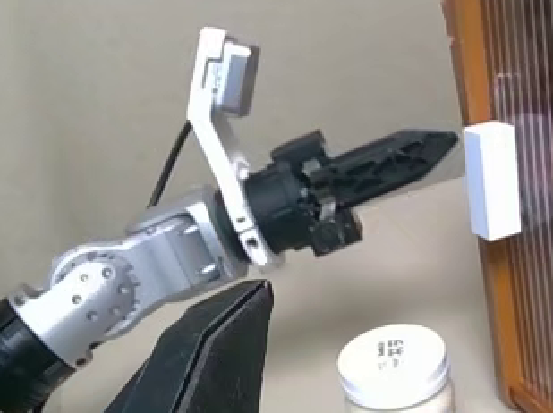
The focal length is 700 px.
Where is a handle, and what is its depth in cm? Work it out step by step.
Location: (493, 179)
Endpoints: (489, 122), (496, 240)
Apparent size = sqrt((496 - 489)^2 + (240 - 122)^2) = 118 px
Real size: about 6.3 cm
Depth = focal length * real size / apparent size = 700 * 6.3 / 118 = 37.4 cm
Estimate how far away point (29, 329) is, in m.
0.346
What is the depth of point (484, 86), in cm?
37.0
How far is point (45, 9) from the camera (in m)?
0.742
